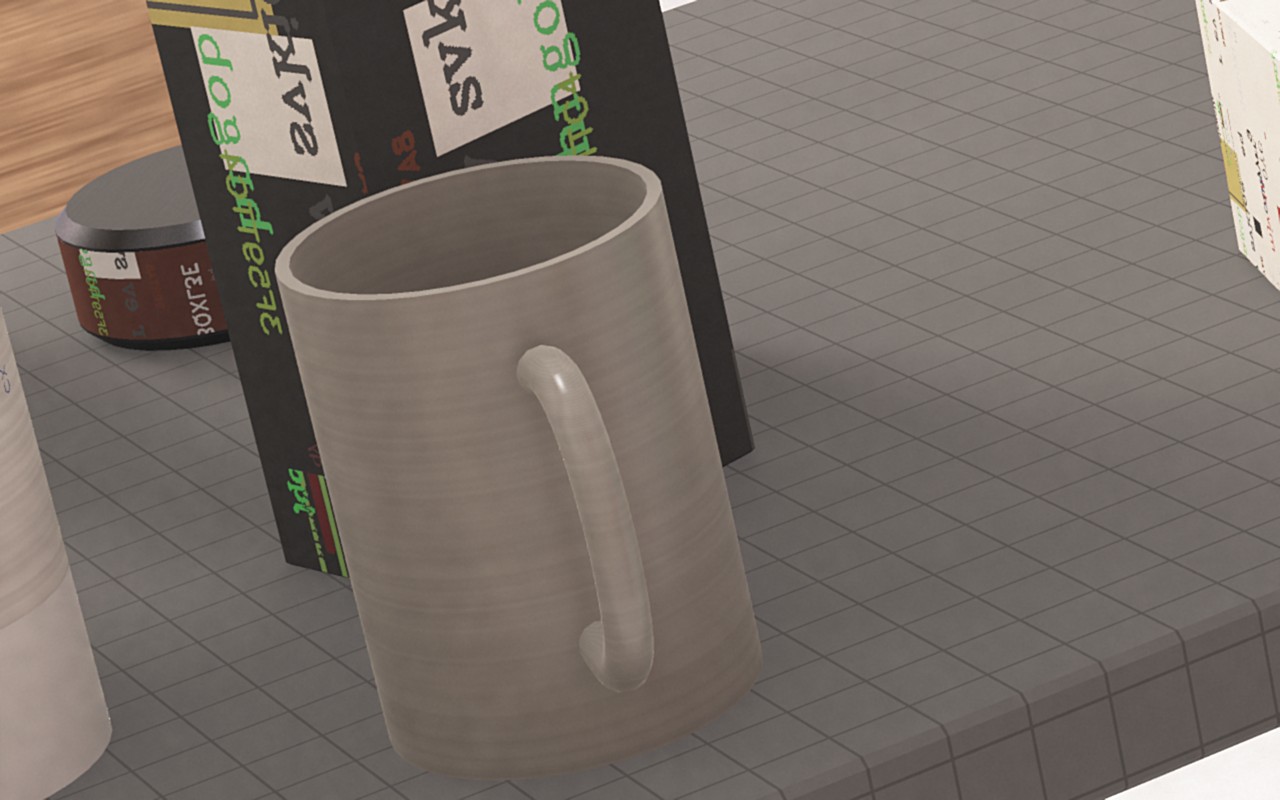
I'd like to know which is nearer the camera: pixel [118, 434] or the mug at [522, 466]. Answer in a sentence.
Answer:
In the depth comparison of pixel [118, 434] and the mug at [522, 466], the closer one is the mug at [522, 466].
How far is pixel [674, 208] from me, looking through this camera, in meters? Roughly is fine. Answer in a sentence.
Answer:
The distance between the lens and pixel [674, 208] is 1.16 metres.
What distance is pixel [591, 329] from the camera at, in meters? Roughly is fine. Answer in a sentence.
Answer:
In camera coordinates, pixel [591, 329] has a depth of 1.01 metres.
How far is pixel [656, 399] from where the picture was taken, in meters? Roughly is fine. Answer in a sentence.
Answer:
The estimated depth of pixel [656, 399] from the camera is 1.02 metres.
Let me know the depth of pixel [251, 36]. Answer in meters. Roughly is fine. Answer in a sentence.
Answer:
From the viewpoint of this photo, pixel [251, 36] is 1.11 metres away.
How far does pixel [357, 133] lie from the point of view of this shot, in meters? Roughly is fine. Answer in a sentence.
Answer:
The z-distance from the camera to pixel [357, 133] is 1.10 metres.
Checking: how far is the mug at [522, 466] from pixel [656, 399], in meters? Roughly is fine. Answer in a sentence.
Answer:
The direct distance between the mug at [522, 466] and pixel [656, 399] works out to 0.03 metres.
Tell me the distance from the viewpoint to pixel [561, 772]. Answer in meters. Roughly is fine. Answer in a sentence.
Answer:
Pixel [561, 772] has a depth from the camera of 1.04 metres.
